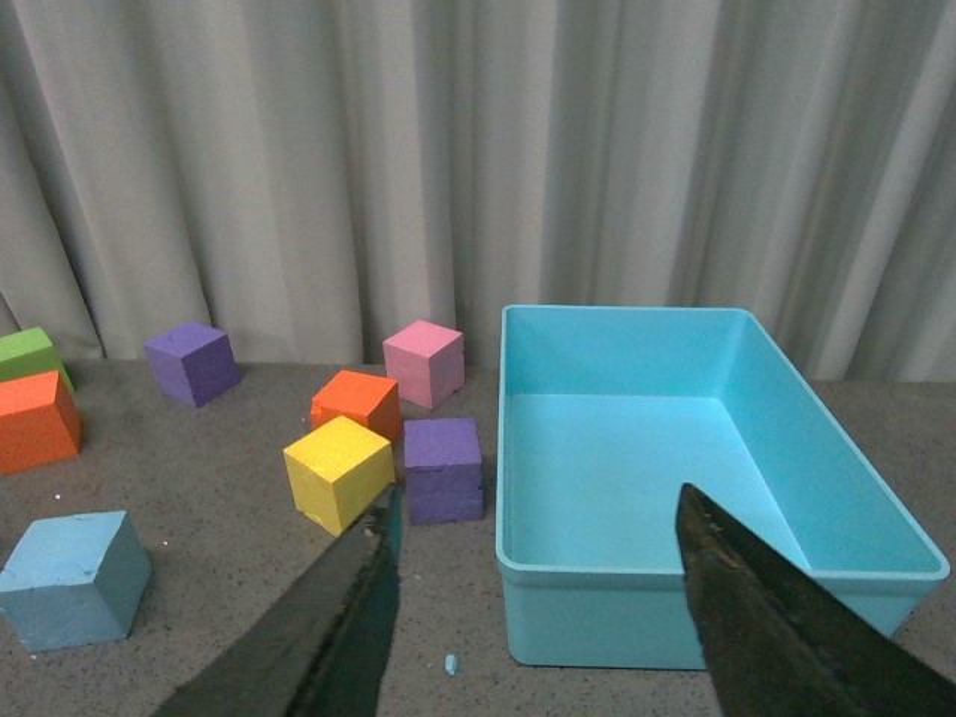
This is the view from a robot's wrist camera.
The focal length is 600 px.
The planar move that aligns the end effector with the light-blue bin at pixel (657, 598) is 0.09m to the right and 0.20m down.
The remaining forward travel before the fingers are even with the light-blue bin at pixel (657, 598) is 0.14m.
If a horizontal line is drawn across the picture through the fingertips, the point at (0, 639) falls below it.
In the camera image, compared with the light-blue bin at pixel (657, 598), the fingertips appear higher.
